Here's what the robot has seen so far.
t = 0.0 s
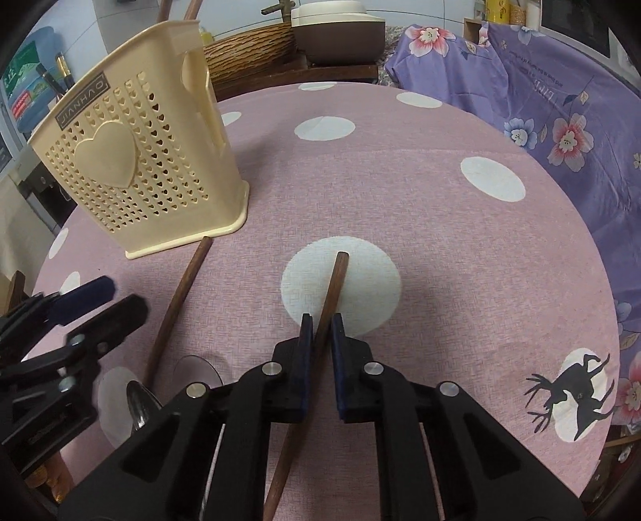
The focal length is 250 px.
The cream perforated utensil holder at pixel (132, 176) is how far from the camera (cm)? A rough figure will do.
12 cm
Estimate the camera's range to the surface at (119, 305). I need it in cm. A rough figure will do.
9 cm
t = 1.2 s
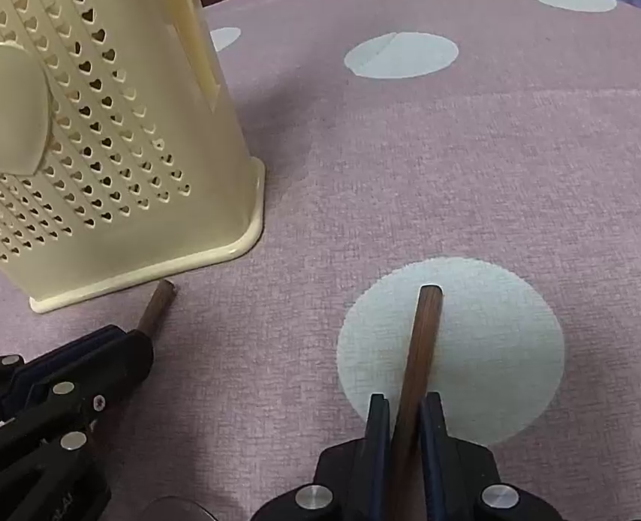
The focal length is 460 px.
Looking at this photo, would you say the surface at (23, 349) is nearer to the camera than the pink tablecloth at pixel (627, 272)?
no
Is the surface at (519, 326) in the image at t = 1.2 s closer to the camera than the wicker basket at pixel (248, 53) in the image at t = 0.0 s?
yes
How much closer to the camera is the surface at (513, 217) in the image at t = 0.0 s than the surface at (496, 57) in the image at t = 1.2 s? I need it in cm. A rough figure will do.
8 cm
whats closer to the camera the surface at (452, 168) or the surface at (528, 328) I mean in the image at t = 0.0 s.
the surface at (528, 328)
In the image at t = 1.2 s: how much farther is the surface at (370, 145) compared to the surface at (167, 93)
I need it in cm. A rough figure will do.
8 cm
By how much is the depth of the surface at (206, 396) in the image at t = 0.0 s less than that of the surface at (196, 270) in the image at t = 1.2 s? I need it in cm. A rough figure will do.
13 cm
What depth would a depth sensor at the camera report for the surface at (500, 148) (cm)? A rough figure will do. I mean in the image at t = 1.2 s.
19 cm
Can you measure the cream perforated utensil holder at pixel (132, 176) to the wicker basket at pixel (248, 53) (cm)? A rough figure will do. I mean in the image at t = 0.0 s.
61 cm
